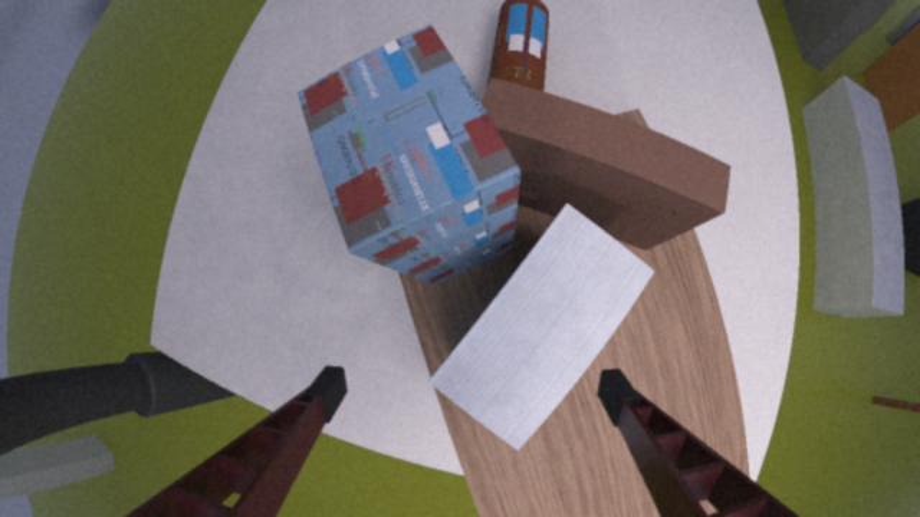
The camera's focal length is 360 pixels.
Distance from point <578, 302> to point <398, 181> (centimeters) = 12.1
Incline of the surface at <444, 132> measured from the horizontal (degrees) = 0
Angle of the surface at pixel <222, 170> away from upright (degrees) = 90
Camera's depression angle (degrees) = 79
